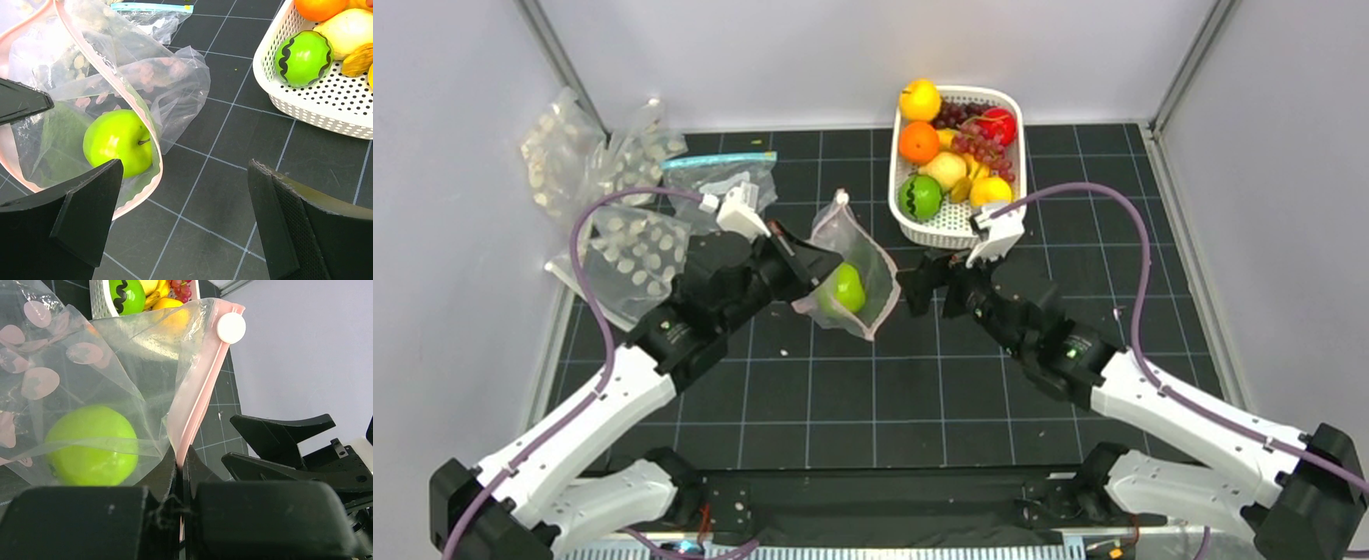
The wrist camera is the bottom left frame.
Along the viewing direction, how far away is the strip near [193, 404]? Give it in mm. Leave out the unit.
118

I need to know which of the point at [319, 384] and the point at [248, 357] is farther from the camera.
point at [248, 357]

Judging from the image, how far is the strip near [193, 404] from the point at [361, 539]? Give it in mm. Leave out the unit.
249

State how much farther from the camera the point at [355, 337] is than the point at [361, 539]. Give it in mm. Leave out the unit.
375

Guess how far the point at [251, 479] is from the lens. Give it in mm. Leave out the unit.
212

